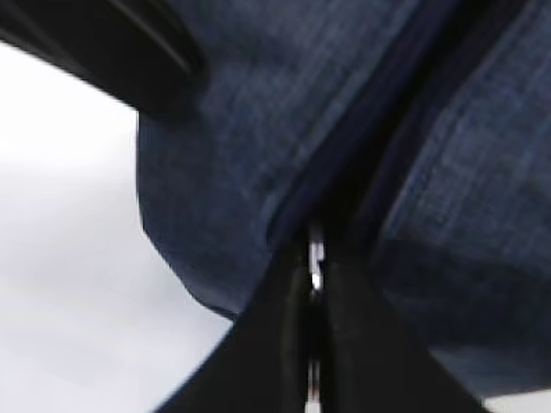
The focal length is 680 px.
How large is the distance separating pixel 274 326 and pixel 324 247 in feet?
0.088

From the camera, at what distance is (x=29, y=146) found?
1.189 ft

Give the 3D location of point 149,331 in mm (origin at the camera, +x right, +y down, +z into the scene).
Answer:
(-57, 57, 322)

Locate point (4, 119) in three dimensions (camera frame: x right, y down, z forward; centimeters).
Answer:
(-14.3, -4.6, 36.9)

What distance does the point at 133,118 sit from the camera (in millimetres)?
354

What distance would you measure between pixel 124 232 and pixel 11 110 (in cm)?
9.7

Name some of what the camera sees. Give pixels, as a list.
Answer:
- bag [539, 106]

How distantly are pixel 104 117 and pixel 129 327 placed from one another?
0.110m

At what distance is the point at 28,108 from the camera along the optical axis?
36.9 cm

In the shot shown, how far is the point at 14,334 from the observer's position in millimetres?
334

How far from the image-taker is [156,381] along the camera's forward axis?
315 millimetres

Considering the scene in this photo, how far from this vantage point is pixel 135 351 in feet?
1.052

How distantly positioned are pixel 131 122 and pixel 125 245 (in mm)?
64

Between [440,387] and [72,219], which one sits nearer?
[440,387]

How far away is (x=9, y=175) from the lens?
35.9 cm

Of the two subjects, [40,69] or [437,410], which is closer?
[437,410]

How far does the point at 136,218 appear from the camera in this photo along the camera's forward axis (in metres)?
0.339
